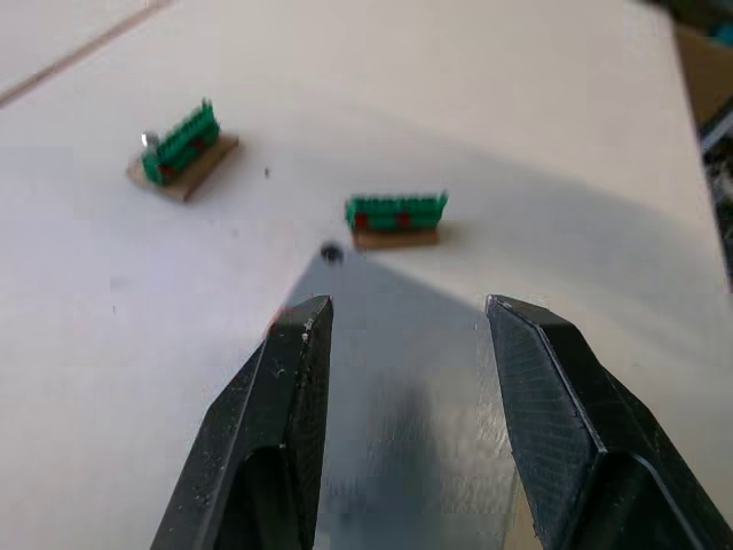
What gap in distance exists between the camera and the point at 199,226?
200mm

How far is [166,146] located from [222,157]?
0.030 metres

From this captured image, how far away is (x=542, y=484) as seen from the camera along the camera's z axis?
70 millimetres

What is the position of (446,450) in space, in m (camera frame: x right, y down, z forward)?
(0.021, 0.046, 0.117)

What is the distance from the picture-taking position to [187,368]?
0.162 meters

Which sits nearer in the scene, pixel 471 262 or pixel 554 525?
pixel 554 525

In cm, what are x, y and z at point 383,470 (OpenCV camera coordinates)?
(0.4, 4.8, 11.1)

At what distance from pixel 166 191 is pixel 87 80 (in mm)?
95

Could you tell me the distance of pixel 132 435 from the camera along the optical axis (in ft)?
0.477

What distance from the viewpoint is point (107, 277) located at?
17.5 centimetres

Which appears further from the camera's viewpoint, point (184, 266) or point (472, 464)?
point (184, 266)

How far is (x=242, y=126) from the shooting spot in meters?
0.243

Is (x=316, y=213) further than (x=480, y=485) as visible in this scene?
Yes

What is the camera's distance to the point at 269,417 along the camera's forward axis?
0.061m

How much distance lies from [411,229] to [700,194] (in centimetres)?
23.6

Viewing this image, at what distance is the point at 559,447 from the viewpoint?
0.065m

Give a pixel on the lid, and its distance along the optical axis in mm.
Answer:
[400, 379], 136 mm

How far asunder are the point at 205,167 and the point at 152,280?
6.5cm
